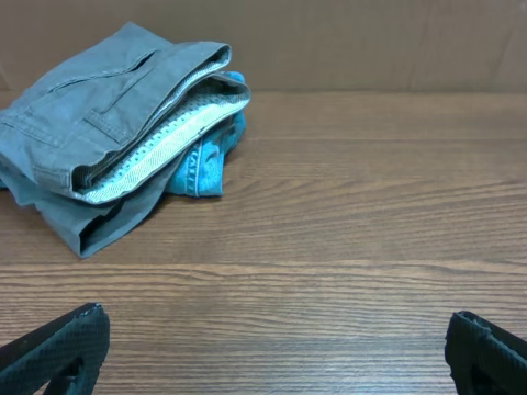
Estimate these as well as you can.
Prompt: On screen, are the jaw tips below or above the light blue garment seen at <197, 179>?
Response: Below

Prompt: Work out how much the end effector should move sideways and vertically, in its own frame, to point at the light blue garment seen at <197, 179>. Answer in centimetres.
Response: Left 8.3 centimeters, then down 6.8 centimeters

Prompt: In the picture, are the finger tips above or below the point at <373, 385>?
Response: Above

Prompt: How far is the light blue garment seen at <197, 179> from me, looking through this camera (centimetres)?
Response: 35.8 centimeters

